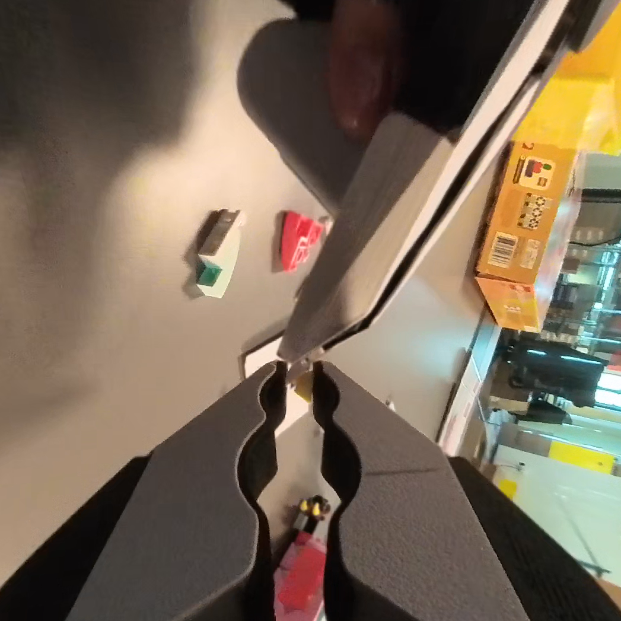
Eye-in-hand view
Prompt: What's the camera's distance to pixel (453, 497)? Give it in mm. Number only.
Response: 81

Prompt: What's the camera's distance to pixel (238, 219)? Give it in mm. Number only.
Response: 182

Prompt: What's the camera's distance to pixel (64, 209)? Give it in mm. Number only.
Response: 133

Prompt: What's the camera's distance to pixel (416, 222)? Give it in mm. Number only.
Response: 112

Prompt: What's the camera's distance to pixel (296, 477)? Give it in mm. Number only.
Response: 266

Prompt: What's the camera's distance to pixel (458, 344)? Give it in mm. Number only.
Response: 543

